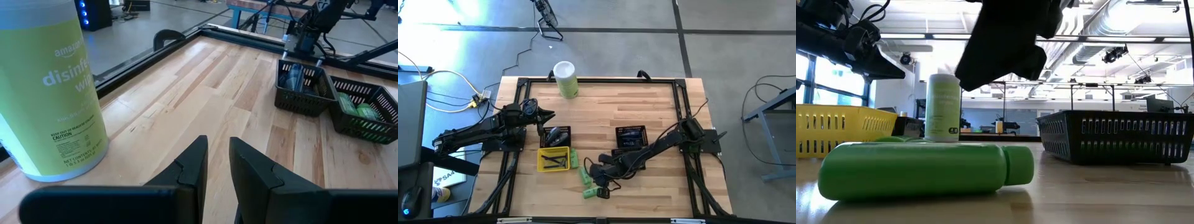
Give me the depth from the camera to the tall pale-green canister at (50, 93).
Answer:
183mm
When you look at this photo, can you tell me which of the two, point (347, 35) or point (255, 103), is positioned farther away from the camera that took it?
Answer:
point (347, 35)
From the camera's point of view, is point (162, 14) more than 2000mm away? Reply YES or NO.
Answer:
YES
